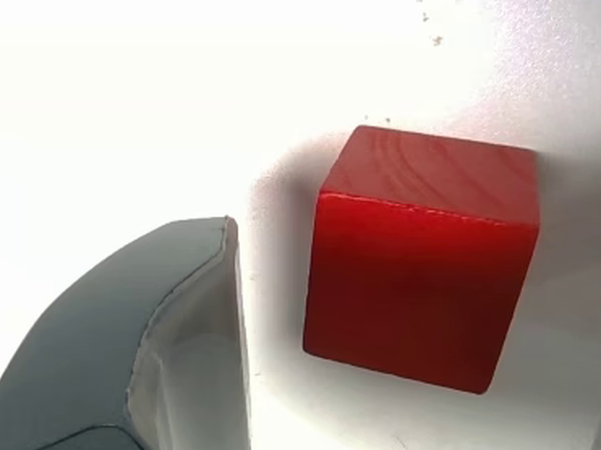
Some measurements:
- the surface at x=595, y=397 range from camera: 17.4 cm
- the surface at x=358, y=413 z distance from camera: 19.8 cm
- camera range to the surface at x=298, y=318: 18.7 cm
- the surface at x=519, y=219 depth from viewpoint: 11.8 cm
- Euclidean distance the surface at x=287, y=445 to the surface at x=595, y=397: 9.6 cm
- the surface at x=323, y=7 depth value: 14.6 cm
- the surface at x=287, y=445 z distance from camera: 21.2 cm
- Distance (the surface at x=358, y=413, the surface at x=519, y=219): 10.2 cm
